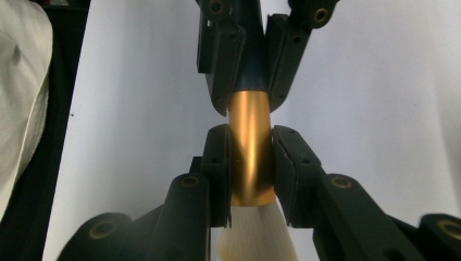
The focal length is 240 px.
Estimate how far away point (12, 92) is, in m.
0.231
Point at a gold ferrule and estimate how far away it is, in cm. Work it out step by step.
Location: (251, 159)
Edges: (250, 90), (254, 204)
Apparent size = √((254 − 250)² + (204 − 90)²) = 114 px
Actual size ≈ 4.0 cm
Depth = focal length × actual size ÷ apparent size = 240 × 4.0 ÷ 114 = 8.4 cm
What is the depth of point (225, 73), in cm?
7.9
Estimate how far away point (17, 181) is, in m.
0.229
